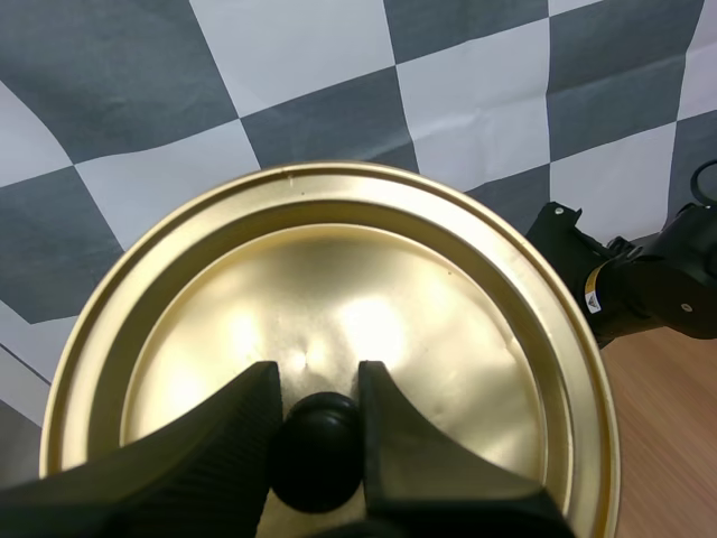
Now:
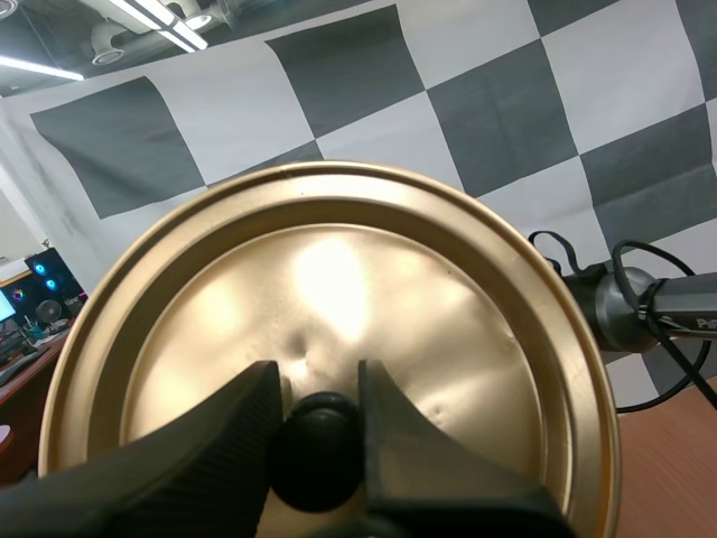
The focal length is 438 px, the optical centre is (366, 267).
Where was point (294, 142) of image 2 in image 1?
out of view
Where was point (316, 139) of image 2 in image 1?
out of view
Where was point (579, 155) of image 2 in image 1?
[549, 17]
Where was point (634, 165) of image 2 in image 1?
[607, 43]
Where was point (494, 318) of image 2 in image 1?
moved
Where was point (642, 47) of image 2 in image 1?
out of view
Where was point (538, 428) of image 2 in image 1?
moved
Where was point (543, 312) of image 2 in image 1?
moved
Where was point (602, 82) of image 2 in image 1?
out of view
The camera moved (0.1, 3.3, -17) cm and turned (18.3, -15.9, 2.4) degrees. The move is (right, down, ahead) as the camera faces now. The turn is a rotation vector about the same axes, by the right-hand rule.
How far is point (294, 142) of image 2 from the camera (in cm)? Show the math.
Match in image 1: out of view, so can't triangulate
Depth by eye ~ 58.1 cm
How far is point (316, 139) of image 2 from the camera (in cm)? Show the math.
Match in image 1: out of view, so can't triangulate
Depth by eye ~ 58.4 cm
